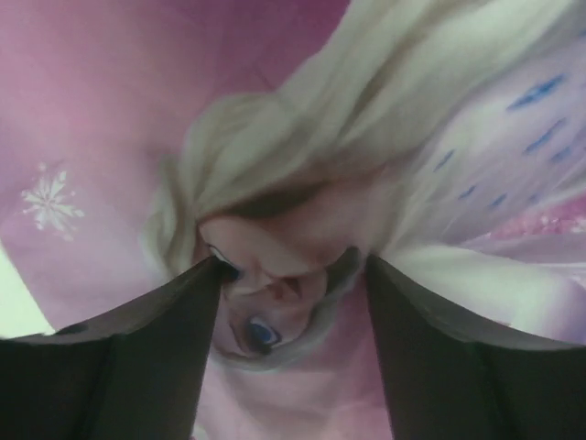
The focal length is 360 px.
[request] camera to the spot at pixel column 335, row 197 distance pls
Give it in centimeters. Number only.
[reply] 12.8
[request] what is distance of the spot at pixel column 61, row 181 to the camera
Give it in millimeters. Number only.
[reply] 137
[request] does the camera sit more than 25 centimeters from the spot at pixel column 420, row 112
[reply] No.
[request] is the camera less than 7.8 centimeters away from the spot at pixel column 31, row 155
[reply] No.
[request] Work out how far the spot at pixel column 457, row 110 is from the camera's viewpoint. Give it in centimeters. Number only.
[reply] 11.1
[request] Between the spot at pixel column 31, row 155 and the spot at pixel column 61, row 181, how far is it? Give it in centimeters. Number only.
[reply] 1.4
